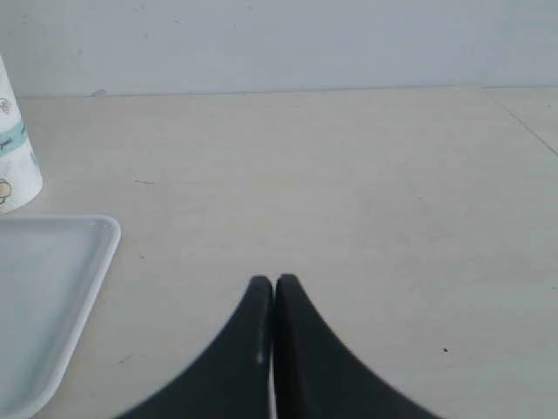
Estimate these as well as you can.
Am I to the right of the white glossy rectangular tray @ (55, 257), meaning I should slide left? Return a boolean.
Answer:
True
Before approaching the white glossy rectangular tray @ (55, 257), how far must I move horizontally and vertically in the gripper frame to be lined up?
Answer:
18.2 cm to the left, 10.6 cm down
